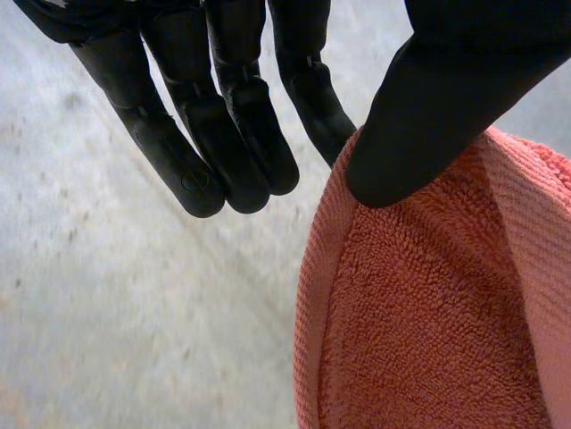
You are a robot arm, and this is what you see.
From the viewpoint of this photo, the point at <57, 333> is 54.5 centimeters away.
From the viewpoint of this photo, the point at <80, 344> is 54.0 centimeters away.
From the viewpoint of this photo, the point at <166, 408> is 51.2 centimeters away.
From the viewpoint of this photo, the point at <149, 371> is 53.2 centimeters away.
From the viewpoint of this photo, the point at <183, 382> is 53.4 centimeters away.
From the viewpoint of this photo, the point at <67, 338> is 54.2 centimeters away.
